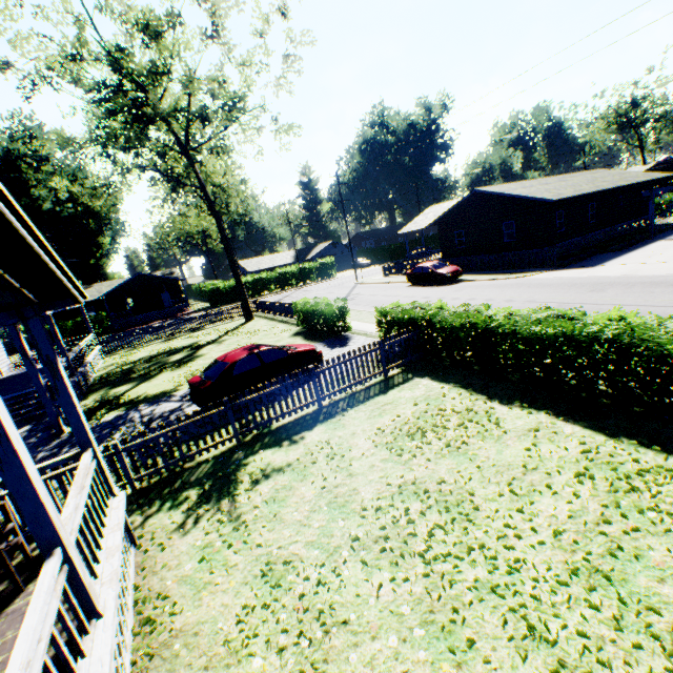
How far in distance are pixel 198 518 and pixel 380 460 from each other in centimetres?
374

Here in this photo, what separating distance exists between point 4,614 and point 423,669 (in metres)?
4.97

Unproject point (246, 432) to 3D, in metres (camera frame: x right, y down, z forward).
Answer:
(-2.52, 2.70, 9.45)

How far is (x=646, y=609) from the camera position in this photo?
12.0 feet

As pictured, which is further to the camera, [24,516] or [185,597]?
[185,597]

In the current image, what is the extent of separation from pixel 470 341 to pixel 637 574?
652 cm

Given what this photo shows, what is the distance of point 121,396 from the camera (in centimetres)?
1498

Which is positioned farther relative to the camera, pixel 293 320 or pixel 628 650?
pixel 293 320

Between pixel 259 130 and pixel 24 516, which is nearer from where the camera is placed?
pixel 24 516

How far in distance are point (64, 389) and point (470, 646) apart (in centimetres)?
648

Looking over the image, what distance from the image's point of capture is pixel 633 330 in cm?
702

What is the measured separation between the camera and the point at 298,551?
529 centimetres

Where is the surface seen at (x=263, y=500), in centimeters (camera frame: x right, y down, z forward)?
(-144, 321, 661)

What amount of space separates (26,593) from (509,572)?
619 cm

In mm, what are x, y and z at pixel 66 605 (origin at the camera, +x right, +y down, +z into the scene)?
(-3231, 3219, 4031)

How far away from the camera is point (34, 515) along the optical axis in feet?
10.8

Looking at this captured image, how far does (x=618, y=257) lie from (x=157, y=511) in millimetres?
28517

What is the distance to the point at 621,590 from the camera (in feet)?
12.7

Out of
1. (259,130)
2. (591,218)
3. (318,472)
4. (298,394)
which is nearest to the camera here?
(318,472)

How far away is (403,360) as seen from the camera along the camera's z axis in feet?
37.7

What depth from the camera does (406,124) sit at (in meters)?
75.6

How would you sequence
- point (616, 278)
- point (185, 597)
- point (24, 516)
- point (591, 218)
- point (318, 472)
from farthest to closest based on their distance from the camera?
1. point (591, 218)
2. point (616, 278)
3. point (318, 472)
4. point (185, 597)
5. point (24, 516)

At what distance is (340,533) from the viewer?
5.46 meters
